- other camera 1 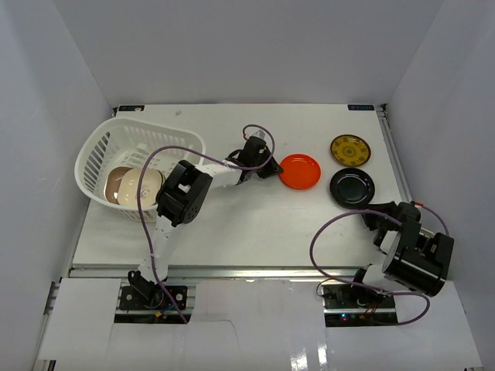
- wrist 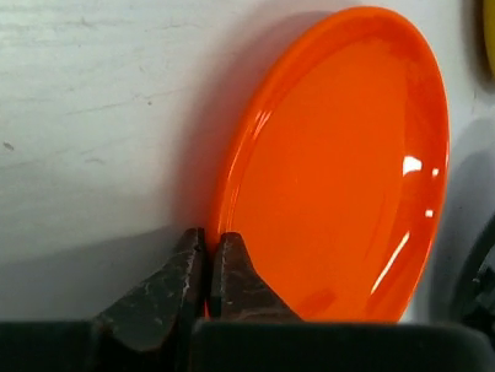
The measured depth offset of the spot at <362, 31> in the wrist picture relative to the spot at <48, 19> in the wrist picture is 64 millimeters.
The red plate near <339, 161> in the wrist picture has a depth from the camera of 188 millimeters.
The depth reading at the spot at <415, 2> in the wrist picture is 222 millimeters.
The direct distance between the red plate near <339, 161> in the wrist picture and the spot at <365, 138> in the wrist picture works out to 17 millimeters.
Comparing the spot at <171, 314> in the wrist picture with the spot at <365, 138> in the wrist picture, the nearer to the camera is the spot at <171, 314> in the wrist picture.
